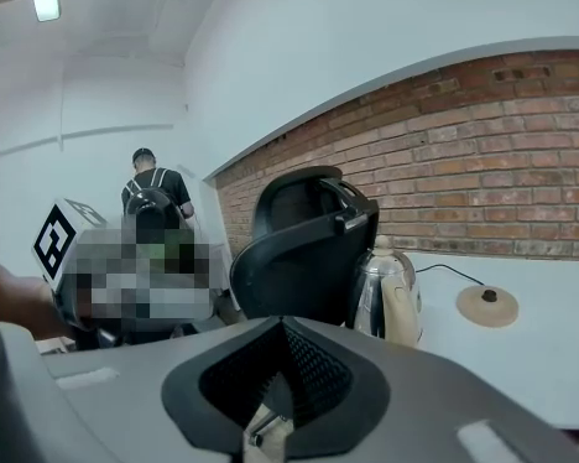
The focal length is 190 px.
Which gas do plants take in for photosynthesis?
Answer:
carbon dioxide
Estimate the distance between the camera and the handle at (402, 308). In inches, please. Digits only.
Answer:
8.4
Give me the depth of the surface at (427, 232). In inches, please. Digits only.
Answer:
26.2
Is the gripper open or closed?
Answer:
can't tell for sure
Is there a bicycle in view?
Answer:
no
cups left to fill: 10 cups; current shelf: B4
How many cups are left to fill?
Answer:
10 cups
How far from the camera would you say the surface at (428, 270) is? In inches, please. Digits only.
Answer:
21.9
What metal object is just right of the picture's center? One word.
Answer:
kettle
